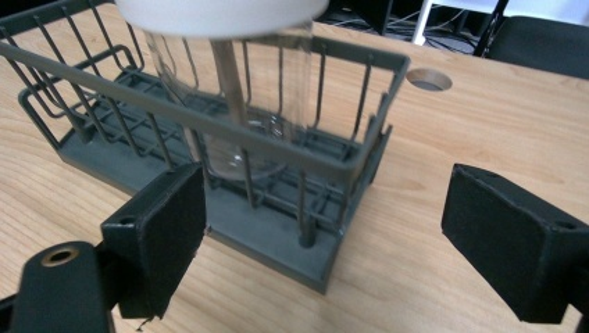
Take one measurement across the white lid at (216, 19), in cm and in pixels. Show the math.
Real size ~ 6.4 cm
Endpoints: (127, 19), (310, 19)
Size in the image = 310 - 127 = 183 px
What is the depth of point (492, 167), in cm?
24.4
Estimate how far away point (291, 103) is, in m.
0.136
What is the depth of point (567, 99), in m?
0.313
